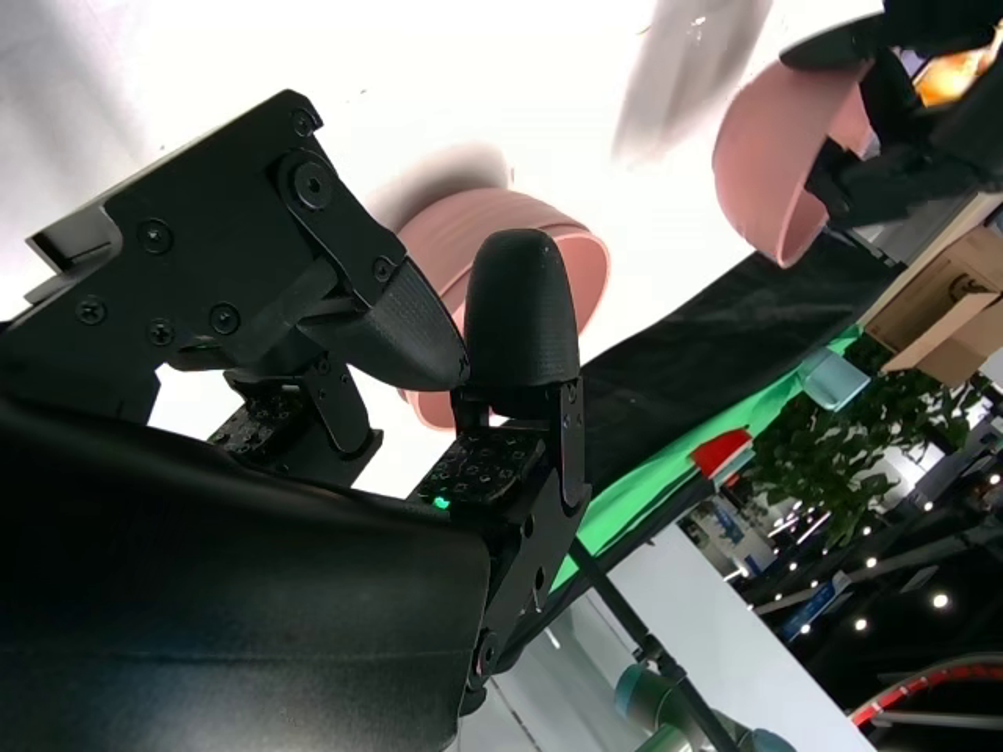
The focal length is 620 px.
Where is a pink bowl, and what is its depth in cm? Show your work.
Position in the image: (778, 124)
Edges: (740, 233), (828, 72)
Size in pixels = √((828 − 740)² + (233 − 72)²) = 183 px
Actual size ≈ 9.5 cm
Distance = focal length × actual size ÷ size in pixels = 620 × 9.5 ÷ 183 = 32.2 cm
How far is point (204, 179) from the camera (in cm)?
7.4
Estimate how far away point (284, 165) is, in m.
0.079
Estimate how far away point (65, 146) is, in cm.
18.9
